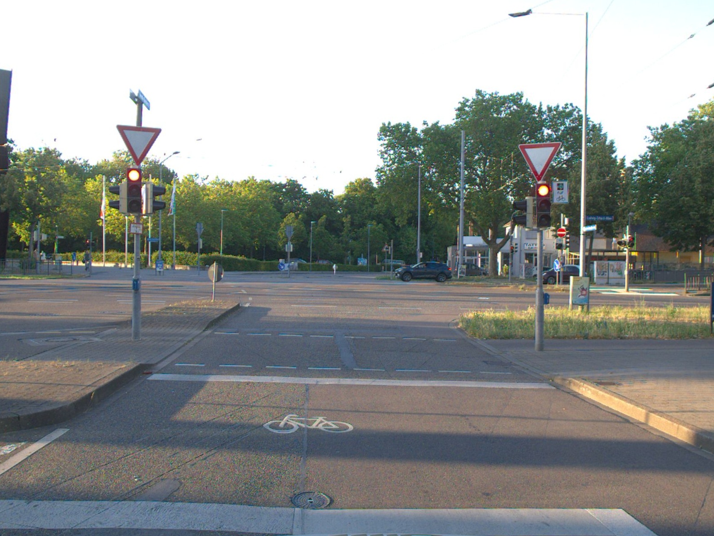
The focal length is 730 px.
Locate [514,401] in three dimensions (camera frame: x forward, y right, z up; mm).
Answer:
(8744, 1885, -1523)

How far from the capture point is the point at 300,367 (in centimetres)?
1119

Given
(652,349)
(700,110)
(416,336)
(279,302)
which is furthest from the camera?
(700,110)

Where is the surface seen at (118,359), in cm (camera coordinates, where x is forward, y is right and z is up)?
(1124, -371, -135)

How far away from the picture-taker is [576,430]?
23.9ft

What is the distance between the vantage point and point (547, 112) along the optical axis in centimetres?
7038

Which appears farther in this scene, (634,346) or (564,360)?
(634,346)

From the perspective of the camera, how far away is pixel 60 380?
8.55 m

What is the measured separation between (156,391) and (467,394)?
389 centimetres

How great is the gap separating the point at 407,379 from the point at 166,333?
6691 millimetres

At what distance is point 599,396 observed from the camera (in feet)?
30.2

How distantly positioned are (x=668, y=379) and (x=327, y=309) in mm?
14812

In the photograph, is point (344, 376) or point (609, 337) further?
point (609, 337)

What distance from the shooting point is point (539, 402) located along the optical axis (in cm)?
876

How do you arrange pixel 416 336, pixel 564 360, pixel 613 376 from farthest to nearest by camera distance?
pixel 416 336, pixel 564 360, pixel 613 376

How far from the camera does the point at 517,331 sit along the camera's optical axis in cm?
1689

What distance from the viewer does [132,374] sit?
952cm

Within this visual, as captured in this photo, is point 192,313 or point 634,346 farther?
point 192,313

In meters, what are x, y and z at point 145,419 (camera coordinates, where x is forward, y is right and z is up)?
(7.25, -2.12, -1.44)

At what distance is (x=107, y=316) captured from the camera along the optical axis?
64.9 feet

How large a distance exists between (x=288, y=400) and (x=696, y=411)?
174 inches

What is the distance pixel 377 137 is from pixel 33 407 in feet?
213

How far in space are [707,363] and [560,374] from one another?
269cm
